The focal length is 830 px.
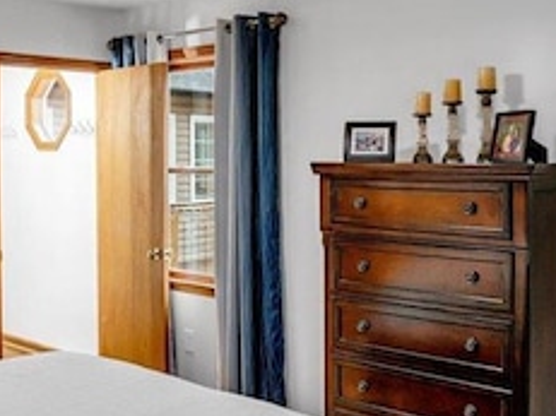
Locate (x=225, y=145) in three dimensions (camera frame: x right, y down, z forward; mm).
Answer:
(-291, -357, 4652)

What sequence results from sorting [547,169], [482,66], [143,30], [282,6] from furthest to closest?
1. [143,30]
2. [282,6]
3. [482,66]
4. [547,169]

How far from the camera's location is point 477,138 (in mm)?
3656

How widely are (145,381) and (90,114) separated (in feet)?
12.1

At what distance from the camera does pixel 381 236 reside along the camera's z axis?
3.40 metres

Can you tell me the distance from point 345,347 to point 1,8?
2.81 meters

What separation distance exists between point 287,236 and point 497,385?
168cm

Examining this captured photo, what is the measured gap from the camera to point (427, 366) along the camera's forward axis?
3.28 meters

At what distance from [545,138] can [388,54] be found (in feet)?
3.01

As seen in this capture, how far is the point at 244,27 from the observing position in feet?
14.7

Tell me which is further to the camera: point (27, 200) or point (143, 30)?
point (27, 200)

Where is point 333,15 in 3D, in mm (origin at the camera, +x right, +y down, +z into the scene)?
(288, -993, 4187)

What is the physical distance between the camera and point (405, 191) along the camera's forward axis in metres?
3.29

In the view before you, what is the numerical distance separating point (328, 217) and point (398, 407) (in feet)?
2.75

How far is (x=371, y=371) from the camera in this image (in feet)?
11.4

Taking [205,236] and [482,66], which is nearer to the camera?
[482,66]

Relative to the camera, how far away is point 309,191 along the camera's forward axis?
14.3 ft

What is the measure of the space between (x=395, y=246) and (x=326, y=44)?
135cm

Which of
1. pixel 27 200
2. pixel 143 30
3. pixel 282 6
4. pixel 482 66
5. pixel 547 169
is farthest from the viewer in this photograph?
pixel 27 200

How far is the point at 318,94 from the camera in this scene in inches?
169

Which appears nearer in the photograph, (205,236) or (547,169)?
(547,169)

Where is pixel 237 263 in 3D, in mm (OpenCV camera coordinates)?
(-215, 293, 4547)

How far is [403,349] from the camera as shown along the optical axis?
3.36 metres
